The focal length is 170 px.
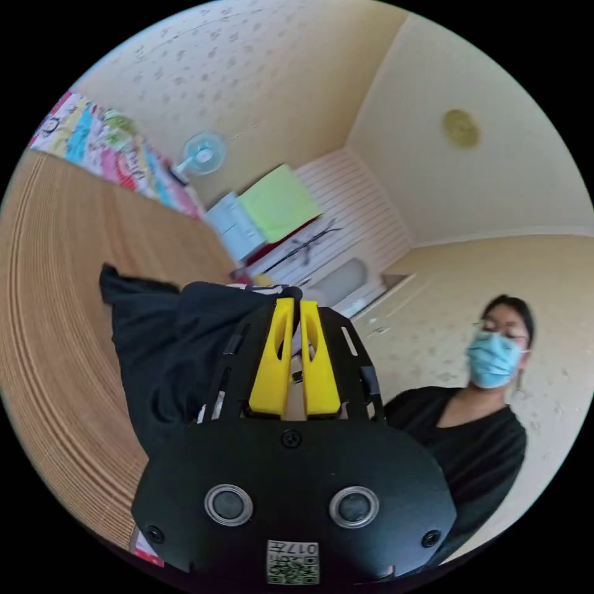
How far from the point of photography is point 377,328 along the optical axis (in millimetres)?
1481

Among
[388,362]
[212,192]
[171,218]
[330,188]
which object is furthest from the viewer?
[330,188]

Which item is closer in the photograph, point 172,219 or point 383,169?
point 172,219

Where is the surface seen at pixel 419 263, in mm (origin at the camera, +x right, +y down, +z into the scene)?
(1629, -554, 2053)

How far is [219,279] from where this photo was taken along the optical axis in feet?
2.612

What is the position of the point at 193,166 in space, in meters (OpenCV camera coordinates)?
(-0.841, -1.073, 0.965)

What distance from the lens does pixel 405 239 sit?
105.91 inches

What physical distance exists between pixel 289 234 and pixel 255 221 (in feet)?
1.633

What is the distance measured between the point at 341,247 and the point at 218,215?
181.2 cm

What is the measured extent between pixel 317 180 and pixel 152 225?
2.699 m

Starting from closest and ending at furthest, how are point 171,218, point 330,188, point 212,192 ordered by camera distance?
point 171,218 → point 212,192 → point 330,188

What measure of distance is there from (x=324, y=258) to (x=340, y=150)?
2087 mm

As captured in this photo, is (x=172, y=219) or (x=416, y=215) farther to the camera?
(x=416, y=215)

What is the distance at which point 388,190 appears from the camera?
2.422m

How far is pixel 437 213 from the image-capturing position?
1.837 metres

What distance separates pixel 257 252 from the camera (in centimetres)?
225.6

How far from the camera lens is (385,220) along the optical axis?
2.616 m

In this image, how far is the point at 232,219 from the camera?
1.966 meters

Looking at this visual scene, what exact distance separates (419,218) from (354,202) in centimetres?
109.4

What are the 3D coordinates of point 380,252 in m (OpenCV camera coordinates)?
(1.313, -0.842, 2.662)

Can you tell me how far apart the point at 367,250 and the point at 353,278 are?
1.606 feet

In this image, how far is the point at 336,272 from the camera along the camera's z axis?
99.13 inches

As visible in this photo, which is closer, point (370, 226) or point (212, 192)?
point (212, 192)
